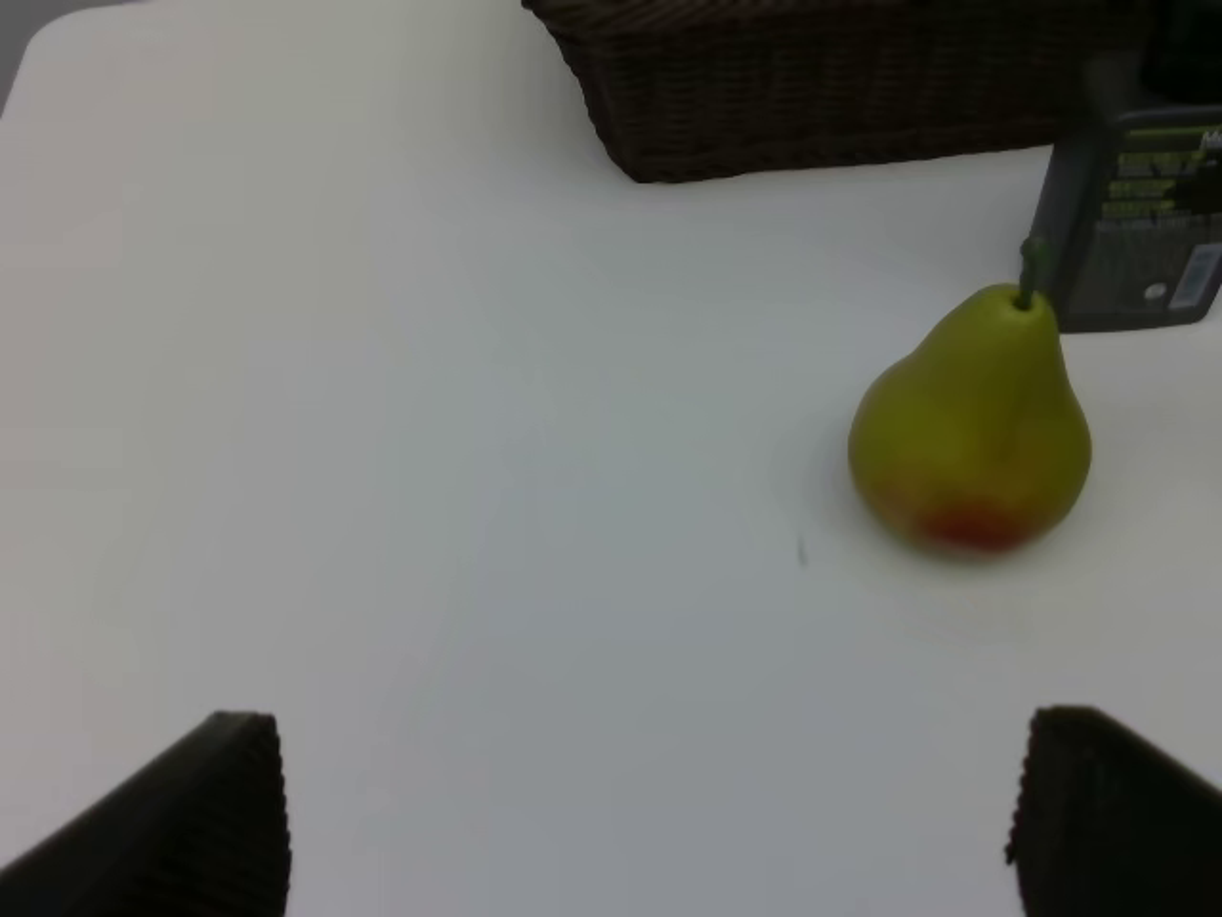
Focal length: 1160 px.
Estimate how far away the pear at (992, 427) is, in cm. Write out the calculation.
Actual size ≈ 7.0 cm
Edges: (884, 521), (1065, 365)
Size in the image = sqrt((1065 - 884)^2 + (521 - 365)^2) = 239 px
Depth = focal length * actual size / size in the image = 1160 * 7.0 / 239 = 34.0 cm
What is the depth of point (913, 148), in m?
0.493
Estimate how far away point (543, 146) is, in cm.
50.5
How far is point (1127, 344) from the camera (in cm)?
41.8
